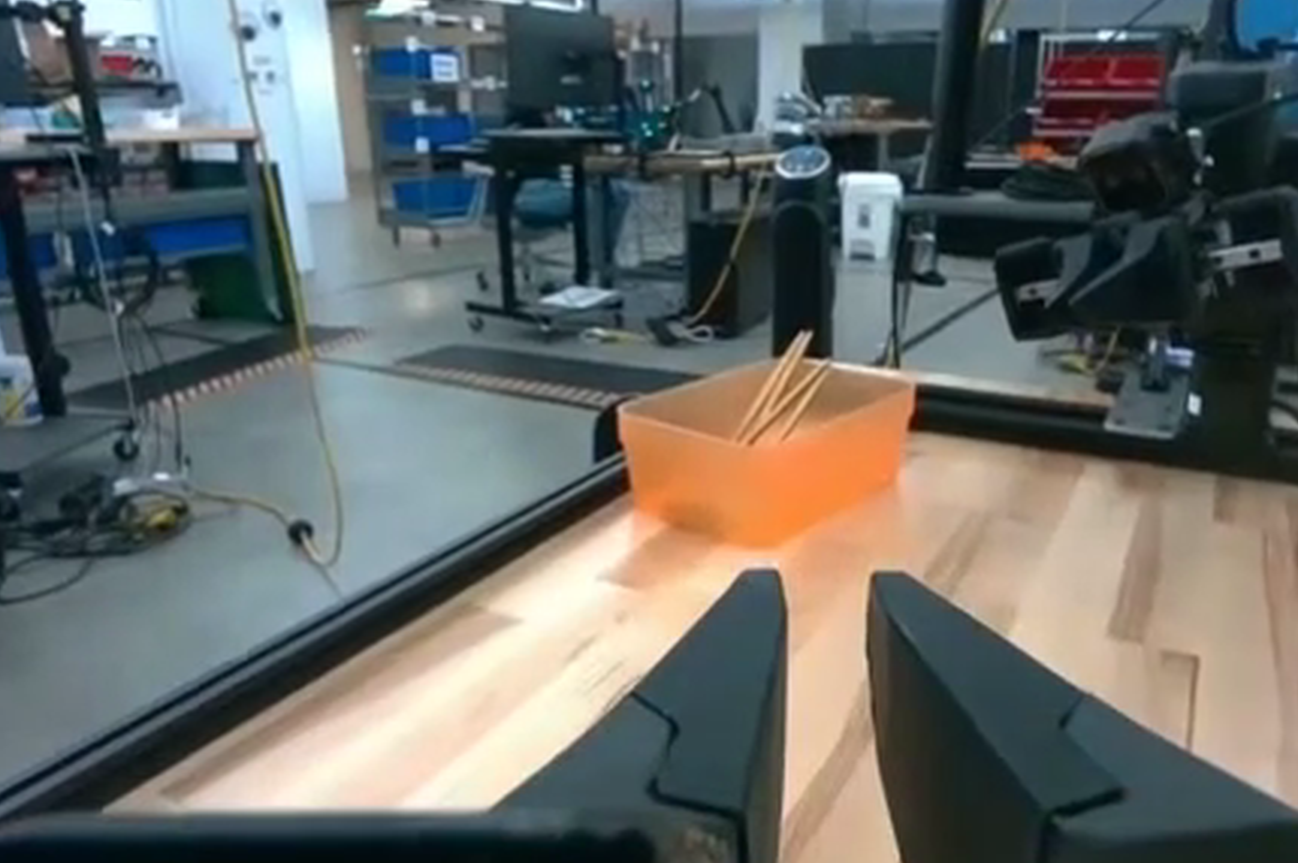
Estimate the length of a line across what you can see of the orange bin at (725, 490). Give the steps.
True span ≈ 18.8 cm
Edges: (626, 454), (901, 454)
Apparent span = 901 − 626 = 275 px
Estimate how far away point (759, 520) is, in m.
0.571
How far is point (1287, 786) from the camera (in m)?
0.374
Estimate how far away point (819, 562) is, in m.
0.564
